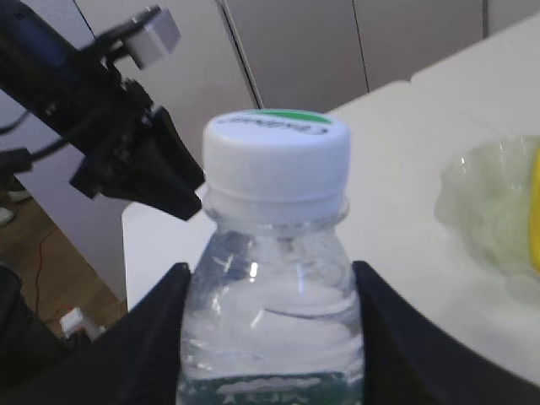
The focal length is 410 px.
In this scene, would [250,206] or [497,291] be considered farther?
[497,291]

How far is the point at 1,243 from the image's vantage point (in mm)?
2563

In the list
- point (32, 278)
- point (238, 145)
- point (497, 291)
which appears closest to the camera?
point (238, 145)

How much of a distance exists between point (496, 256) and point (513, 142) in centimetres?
15.7

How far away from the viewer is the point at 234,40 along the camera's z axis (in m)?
1.233

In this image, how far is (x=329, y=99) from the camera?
1.447 m

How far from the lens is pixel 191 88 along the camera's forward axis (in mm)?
1258

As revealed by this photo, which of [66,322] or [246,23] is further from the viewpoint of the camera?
[66,322]

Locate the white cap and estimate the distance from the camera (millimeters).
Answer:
[278, 155], 85 millimeters

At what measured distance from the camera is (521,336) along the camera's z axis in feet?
1.336

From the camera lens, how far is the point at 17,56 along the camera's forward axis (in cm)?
27.1

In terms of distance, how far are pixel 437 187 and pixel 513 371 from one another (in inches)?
10.38

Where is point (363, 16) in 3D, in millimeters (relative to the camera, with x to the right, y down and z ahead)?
(293, -545, 1333)

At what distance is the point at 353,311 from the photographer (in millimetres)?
99

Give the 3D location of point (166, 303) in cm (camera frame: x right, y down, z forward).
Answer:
(-2.3, 2.6, 9.2)

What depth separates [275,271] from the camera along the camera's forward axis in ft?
0.318

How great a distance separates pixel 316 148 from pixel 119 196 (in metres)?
0.254

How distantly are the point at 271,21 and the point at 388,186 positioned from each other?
799 mm
